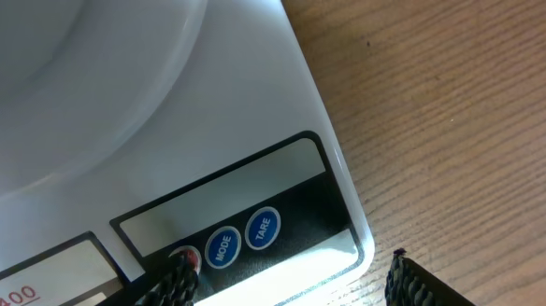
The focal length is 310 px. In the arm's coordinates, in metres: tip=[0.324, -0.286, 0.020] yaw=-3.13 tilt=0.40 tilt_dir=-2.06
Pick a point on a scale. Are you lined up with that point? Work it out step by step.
Scale: pixel (167, 152)
Going straight down, the gripper lands at: (285, 262)
Offset right in the picture ≈ -0.036 m
Offset up in the picture ≈ 0.038 m
Picture right, in the arm's axes = (cos(yaw), sin(yaw)) = (cos(-3.13), sin(-3.13)) = (-1.000, -0.012)
Picture up, in the arm's axes = (-sin(yaw), cos(yaw)) = (0.012, -1.000)
Move = offset right · picture right + offset up · picture up = -0.036 · (-1.000, -0.012) + 0.038 · (0.012, -1.000) = (0.036, -0.038) m
Target = tip + move = (0.324, -0.286) + (0.036, -0.038) = (0.360, -0.324) m
Distance to move = √(0.036² + (-0.038)²) = 0.052 m
Lined up (within 0.02 m)? 0.052 ≥ 0.02, so no
